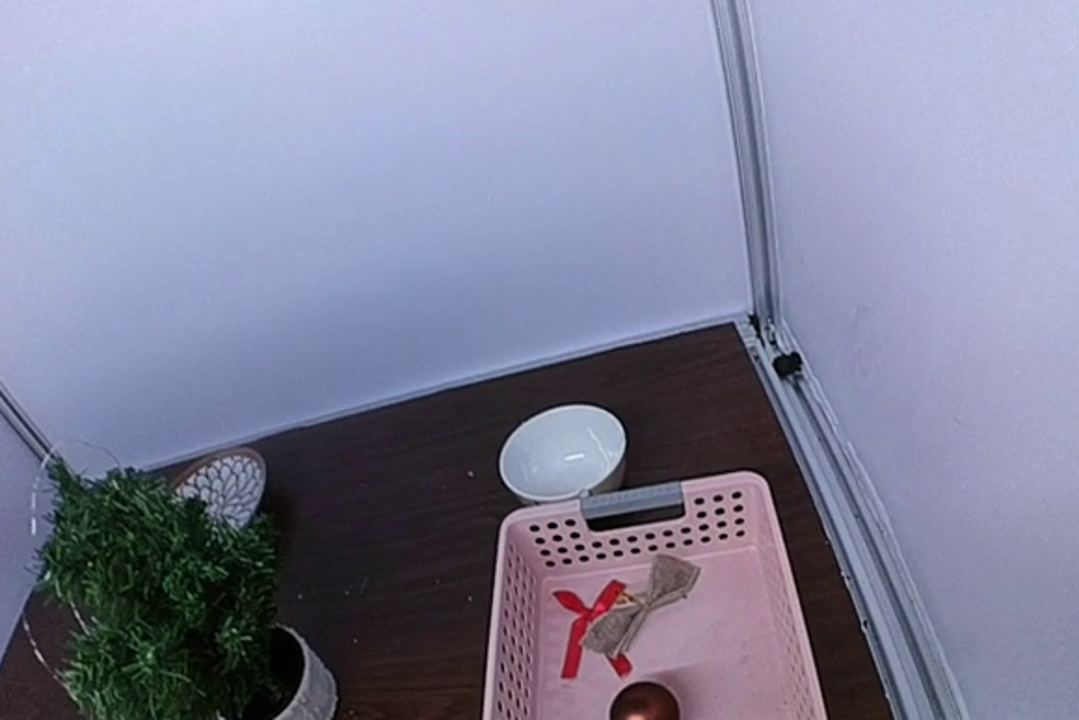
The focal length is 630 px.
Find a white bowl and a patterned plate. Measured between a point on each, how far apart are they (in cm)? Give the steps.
White bowl: at (566, 453), depth ≈ 61.3 cm
Patterned plate: at (226, 480), depth ≈ 75.3 cm
Gap in the image plane ≈ 45.8 cm
Depth gap = 75.3 − 61.3 = 14.0 cm
Total distance = √(gap in the image plane² + depth gap²) = √(45.8² + 14.0²) = 47.9 cm
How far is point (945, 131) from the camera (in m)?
0.28
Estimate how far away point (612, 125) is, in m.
0.62
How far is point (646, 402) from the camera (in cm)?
68.5
